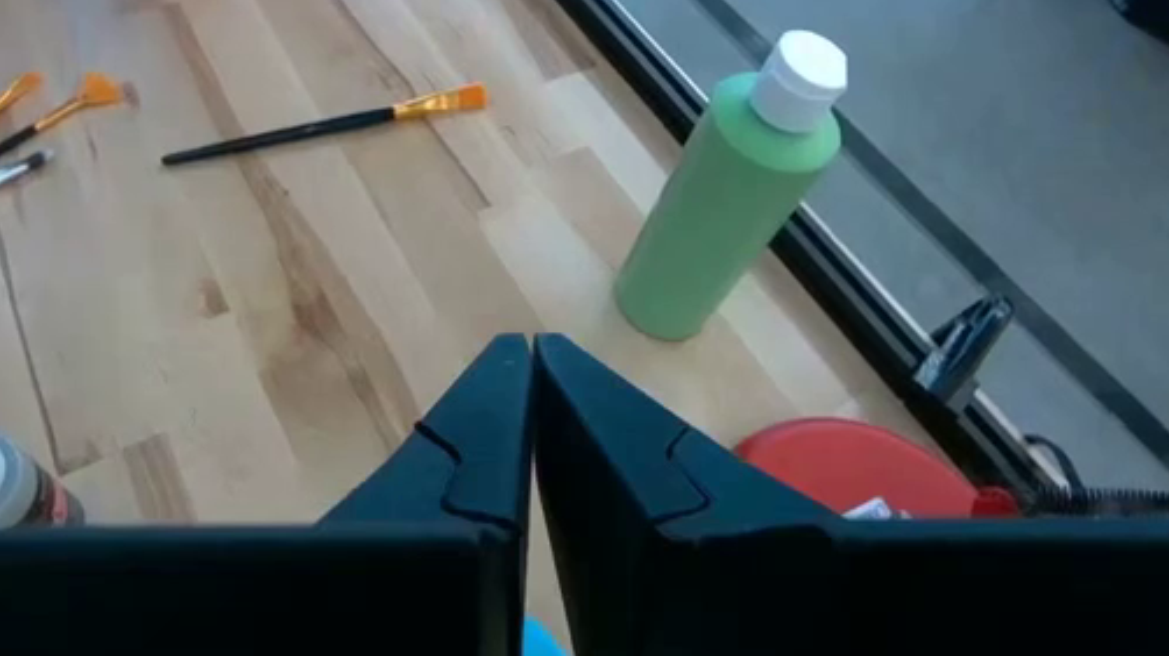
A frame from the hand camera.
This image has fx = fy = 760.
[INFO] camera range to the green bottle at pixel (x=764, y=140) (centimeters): 27
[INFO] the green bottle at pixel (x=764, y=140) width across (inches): 2
